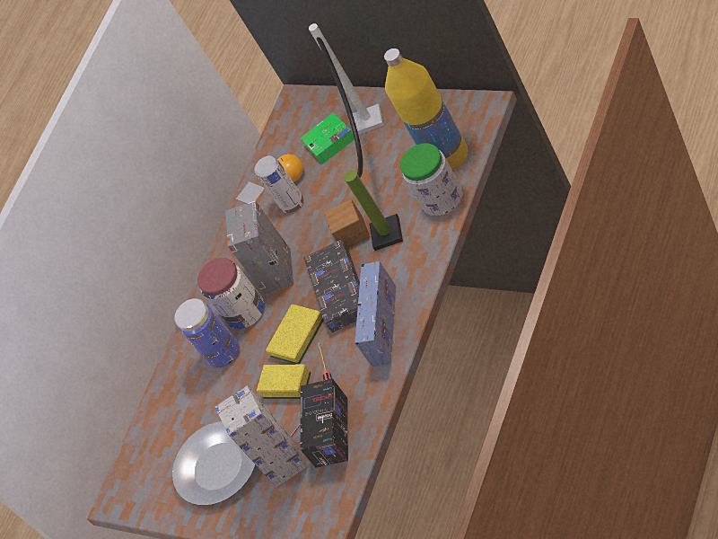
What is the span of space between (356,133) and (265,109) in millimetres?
1560

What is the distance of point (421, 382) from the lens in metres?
3.99

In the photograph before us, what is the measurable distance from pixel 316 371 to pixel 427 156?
0.46 meters

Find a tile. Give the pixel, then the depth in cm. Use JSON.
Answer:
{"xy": [250, 192], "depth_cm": 342.2}

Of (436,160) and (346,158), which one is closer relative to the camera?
(436,160)

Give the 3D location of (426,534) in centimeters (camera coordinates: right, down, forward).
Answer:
(15.6, 61.0, 374.5)

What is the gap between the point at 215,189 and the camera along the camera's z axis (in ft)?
12.06

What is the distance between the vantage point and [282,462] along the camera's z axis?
2.93 metres

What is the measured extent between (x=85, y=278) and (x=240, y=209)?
378 millimetres

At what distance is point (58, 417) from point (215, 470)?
0.41 meters

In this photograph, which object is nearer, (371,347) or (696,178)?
(371,347)

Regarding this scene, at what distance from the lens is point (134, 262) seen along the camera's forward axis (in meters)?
3.44

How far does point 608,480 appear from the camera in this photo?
120.21 inches

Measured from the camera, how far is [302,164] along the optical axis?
337.6 centimetres

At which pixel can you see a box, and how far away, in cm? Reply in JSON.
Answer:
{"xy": [324, 423], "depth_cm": 292.0}

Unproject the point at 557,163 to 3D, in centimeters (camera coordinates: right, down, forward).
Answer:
(42.9, -22.7, 351.0)

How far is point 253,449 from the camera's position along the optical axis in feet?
9.44

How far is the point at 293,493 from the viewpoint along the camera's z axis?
2.95 meters
